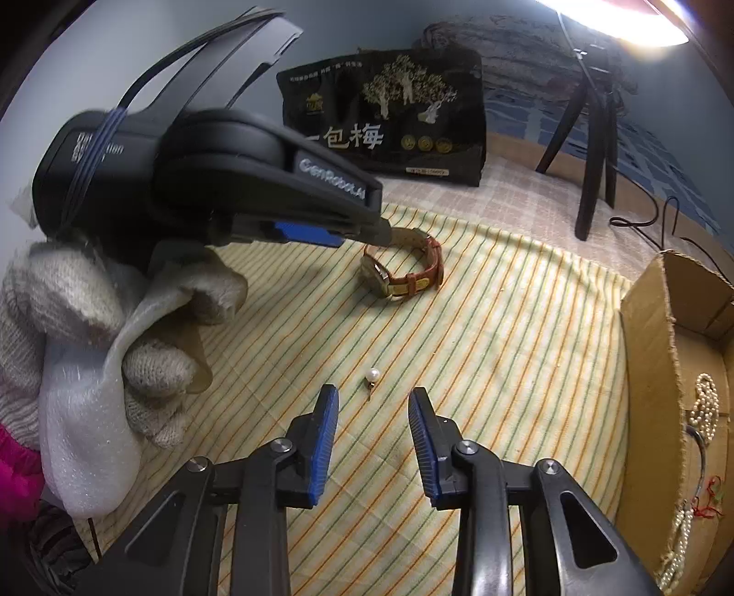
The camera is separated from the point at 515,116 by 44 cm.
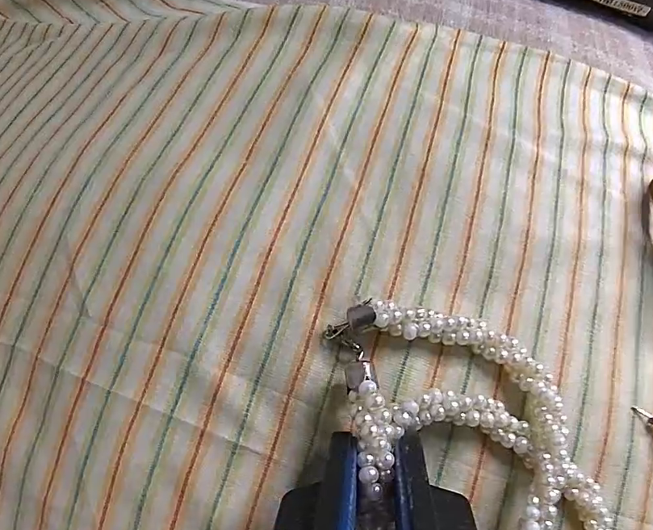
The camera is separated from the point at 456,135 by 16 cm.
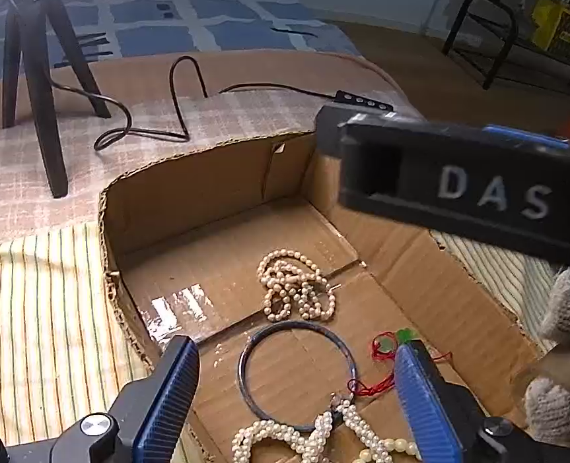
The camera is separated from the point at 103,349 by 21 cm.
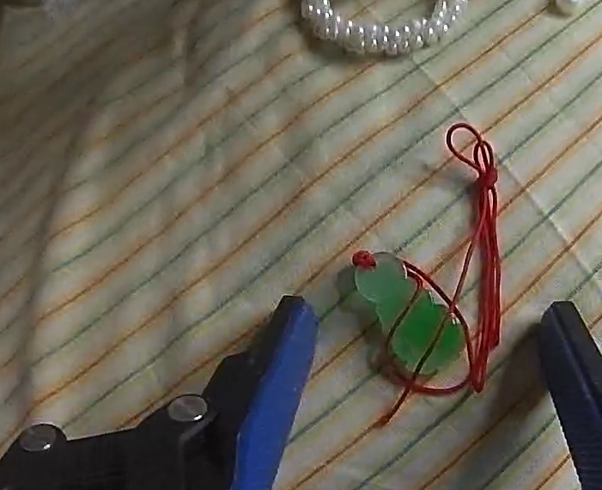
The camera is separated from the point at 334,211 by 13 cm.
